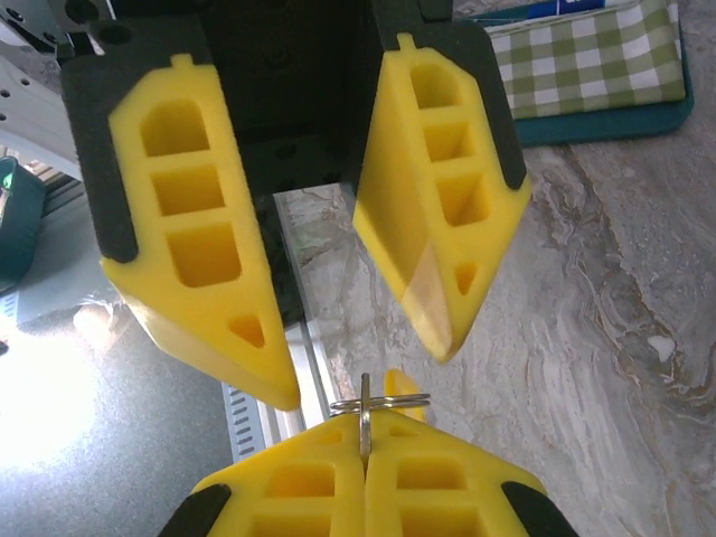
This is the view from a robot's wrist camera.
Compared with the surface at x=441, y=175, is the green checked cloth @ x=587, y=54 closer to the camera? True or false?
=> false
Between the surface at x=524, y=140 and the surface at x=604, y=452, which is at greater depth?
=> the surface at x=524, y=140
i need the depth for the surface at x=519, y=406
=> 387mm
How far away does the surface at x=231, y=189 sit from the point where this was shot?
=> 77mm
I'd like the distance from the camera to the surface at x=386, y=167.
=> 99mm
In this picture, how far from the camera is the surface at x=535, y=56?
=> 529mm
